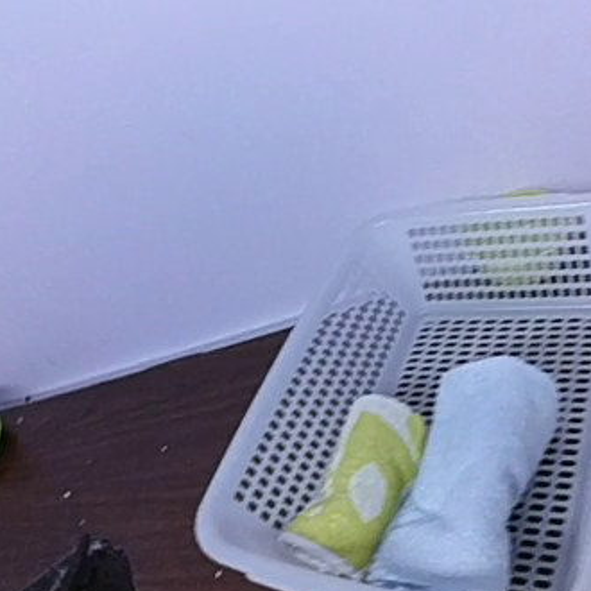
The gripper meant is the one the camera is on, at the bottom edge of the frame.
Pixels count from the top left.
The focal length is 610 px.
### Does the towel at pixel (335, 536) lie left or right of the jaws?
For the towel at pixel (335, 536), it's left.

### If the hand keeps moving straight where it points, how far until the fingertips are level with the towel at pixel (335, 536)?
Around 20.2 cm forward.

